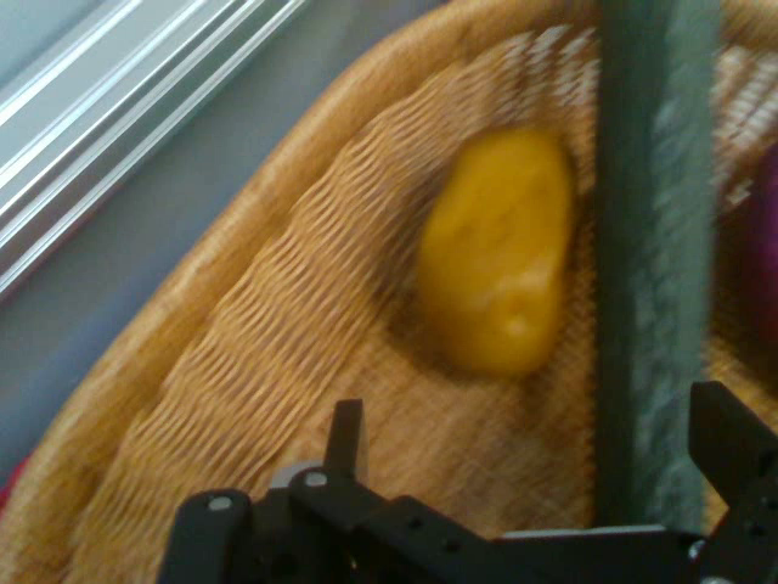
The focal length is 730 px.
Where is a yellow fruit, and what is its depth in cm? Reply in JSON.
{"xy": [500, 267], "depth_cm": 23.9}
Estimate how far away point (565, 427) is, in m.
0.269
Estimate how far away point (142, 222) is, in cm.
53.9
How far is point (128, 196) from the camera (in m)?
0.508
